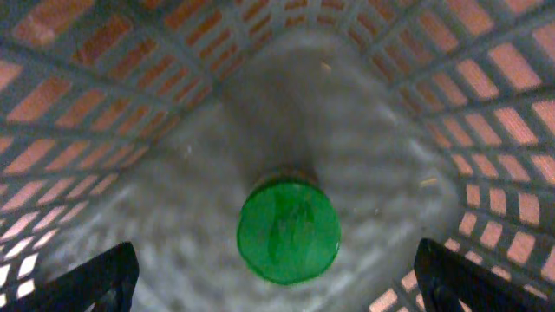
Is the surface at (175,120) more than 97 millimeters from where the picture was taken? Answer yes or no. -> yes
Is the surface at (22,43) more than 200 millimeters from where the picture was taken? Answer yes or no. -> no
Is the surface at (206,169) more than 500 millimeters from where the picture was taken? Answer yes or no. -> no
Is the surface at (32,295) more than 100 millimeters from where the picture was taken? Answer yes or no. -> no
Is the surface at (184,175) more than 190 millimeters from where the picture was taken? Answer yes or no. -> yes
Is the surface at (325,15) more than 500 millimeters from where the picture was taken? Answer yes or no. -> no
